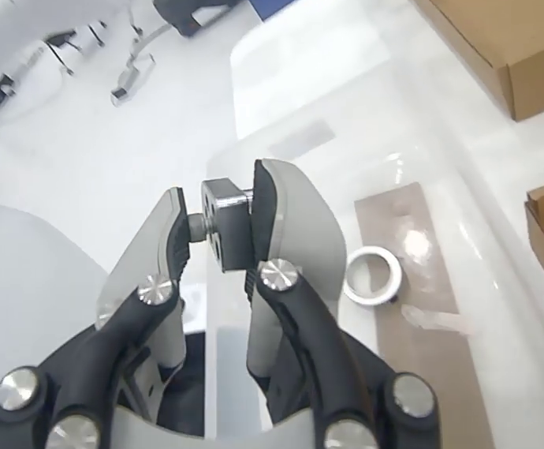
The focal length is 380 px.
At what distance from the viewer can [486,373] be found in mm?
278

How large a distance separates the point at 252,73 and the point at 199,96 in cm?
156.8

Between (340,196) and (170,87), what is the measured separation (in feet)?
6.87

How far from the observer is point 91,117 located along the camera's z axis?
2.51m

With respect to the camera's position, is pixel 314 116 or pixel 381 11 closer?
pixel 314 116

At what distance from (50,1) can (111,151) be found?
1899 millimetres

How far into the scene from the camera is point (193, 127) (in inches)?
74.76

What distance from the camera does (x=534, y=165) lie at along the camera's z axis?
1.050 feet

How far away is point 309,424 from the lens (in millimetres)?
68

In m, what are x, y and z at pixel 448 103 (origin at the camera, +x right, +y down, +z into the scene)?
(0.169, -0.116, 0.380)

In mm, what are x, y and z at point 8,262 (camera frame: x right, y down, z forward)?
(-234, 36, 311)

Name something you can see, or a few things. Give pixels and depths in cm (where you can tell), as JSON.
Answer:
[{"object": "silver ring", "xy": [373, 279]}, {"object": "brown card", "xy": [421, 334], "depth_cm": 30.6}]

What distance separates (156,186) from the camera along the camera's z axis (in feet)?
5.89

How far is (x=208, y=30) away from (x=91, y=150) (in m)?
1.10

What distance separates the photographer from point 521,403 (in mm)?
263

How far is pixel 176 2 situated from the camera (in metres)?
1.99

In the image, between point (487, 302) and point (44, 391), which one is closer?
point (44, 391)
